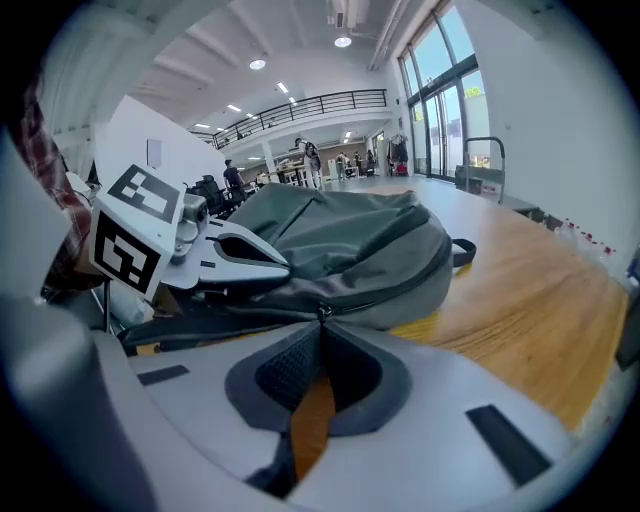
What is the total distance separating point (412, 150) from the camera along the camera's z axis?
4249 millimetres

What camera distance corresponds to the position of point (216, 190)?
2657 mm

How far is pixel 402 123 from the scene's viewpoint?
152.86 inches

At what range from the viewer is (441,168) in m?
3.167

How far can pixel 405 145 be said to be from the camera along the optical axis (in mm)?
4175

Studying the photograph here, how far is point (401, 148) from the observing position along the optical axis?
4302mm

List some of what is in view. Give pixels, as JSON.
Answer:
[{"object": "railed mezzanine", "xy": [299, 105]}]

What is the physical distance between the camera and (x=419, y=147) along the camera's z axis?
389.1 centimetres
